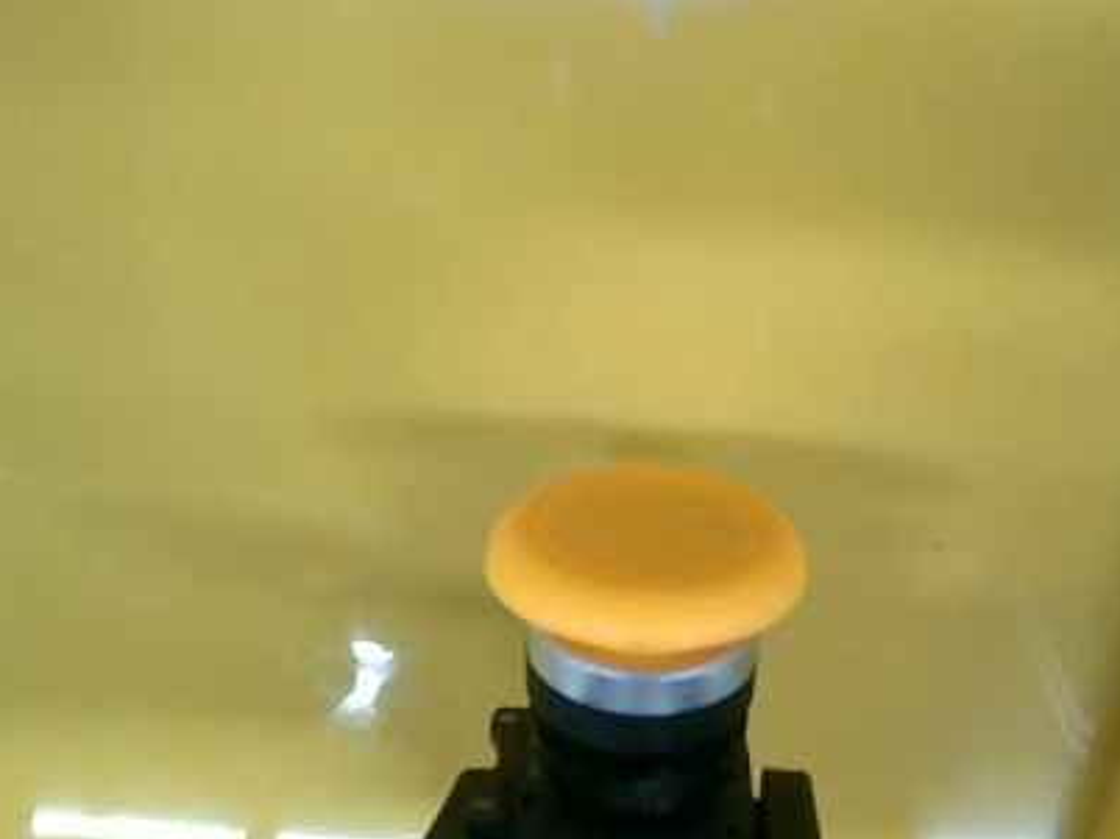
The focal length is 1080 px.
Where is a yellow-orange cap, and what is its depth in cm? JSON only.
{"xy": [653, 567], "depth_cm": 12.1}
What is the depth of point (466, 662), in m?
0.18
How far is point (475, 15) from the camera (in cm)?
13.5
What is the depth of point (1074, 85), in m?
0.14
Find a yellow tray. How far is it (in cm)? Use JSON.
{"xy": [1048, 174], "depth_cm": 14.5}
